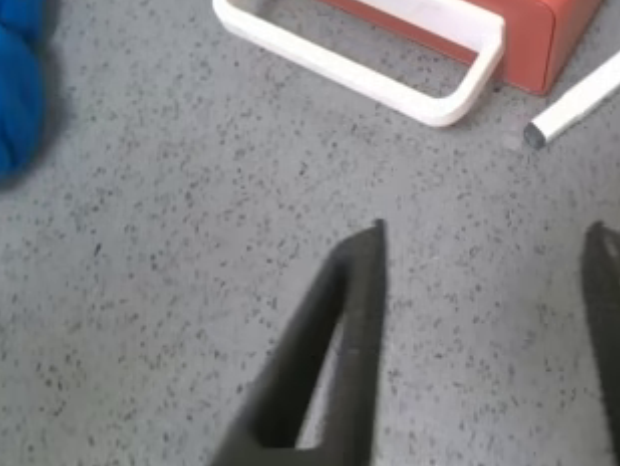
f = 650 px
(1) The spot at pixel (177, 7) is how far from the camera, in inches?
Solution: 16.6 inches
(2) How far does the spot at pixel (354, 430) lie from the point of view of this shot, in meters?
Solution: 0.081 meters
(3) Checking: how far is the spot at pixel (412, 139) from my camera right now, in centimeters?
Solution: 35.2 centimeters
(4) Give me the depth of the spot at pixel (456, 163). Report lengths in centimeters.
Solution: 34.1 centimeters
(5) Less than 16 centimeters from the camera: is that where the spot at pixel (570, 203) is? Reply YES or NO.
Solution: NO
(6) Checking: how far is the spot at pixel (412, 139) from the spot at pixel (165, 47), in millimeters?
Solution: 161 millimeters
